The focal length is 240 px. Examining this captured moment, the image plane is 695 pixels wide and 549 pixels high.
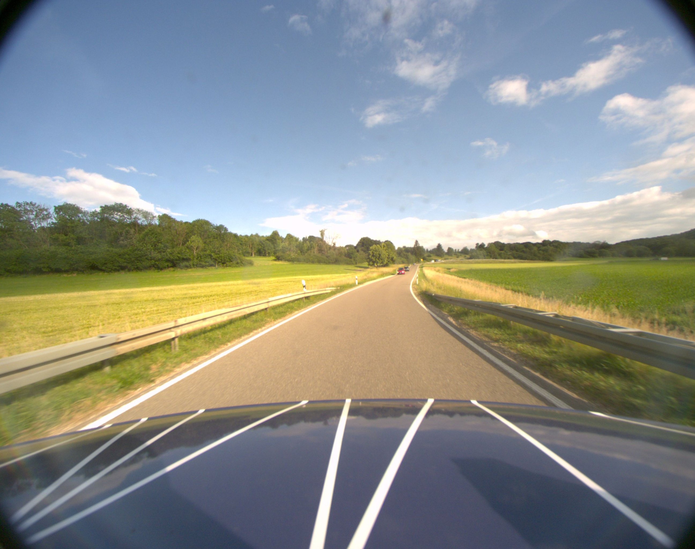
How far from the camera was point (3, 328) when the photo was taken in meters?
19.8

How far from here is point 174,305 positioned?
27.6m

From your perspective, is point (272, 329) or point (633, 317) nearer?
point (272, 329)

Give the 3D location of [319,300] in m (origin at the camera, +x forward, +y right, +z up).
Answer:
(13.85, -1.68, -1.34)

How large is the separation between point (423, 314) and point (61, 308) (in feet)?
136

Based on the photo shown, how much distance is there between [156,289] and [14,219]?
264ft

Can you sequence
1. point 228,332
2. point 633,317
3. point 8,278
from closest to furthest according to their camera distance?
1. point 228,332
2. point 633,317
3. point 8,278

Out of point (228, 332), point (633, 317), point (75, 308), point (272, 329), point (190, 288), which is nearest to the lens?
point (228, 332)

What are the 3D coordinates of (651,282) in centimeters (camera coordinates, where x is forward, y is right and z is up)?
(3688, 4580, -84)

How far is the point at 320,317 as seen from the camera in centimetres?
932

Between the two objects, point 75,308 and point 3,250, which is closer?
point 75,308

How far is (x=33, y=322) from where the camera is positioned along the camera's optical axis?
21.4 m

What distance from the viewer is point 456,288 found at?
17.7 meters

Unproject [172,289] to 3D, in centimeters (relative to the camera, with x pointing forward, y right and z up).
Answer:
(4383, -3166, -216)

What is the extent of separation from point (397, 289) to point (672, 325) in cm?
1646

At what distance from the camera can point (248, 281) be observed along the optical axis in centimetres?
5532

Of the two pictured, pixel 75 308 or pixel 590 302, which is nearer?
pixel 590 302

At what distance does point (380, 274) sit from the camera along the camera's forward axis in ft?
192

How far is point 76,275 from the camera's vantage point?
74345 mm

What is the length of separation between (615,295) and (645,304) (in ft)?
25.3

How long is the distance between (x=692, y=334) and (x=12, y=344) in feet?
129

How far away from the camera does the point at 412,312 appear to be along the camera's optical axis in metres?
10.3

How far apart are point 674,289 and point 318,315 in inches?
1881
